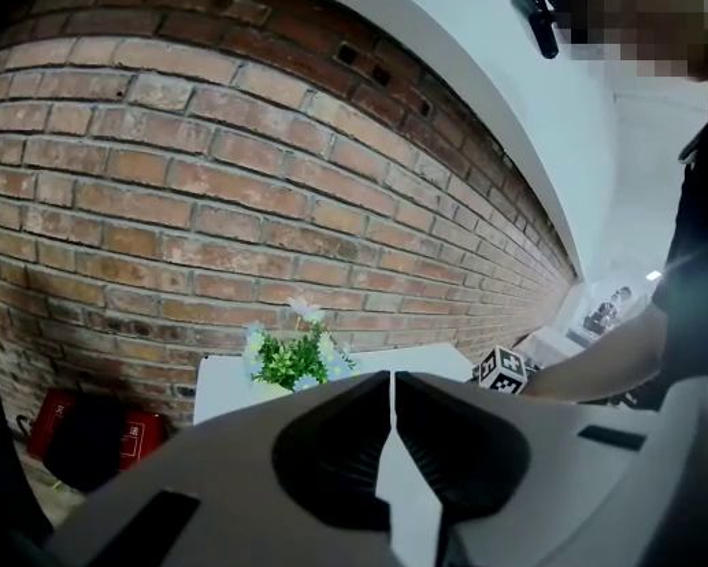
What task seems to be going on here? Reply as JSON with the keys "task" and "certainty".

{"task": "a person seems to be holding or placing a patterned cube near a white surface, in view of a gripper", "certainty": "low"}

what is distance of the brick wall @ column 218, row 197 to the camera
Measure in inches.

11.8 inches

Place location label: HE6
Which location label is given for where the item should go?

HE6

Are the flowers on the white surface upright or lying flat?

Upright

Along the viewing direction, how far away is the spot at pixel column 225, row 255 in inches?

13.5 inches

which of the spot at pixel column 411, row 81 and the spot at pixel column 558, row 274 does the camera see from farther away

The spot at pixel column 558, row 274

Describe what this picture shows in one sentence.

A wide-angle view over a gripper shows a brick wall, a bunch of pale flowers with green leaves on a white surface, and a person's arm reaching toward a black-and-white patterned cube.

